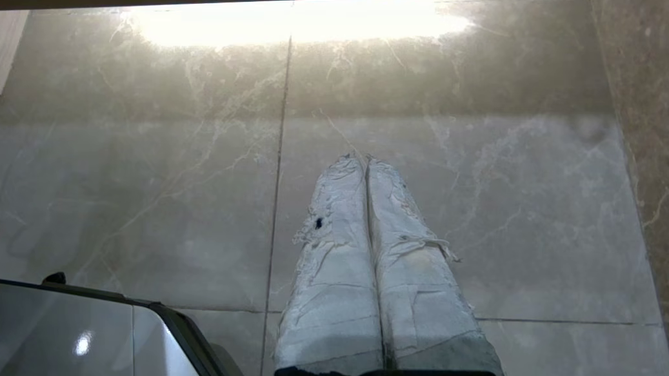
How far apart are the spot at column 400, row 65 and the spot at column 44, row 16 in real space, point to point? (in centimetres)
Approximately 65.9 cm

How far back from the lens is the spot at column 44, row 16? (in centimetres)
Approximately 76.4 cm

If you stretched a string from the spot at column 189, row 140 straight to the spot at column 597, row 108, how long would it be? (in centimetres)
Approximately 59.9 cm

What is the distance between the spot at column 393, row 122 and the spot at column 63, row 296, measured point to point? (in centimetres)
Approximately 44.9 cm

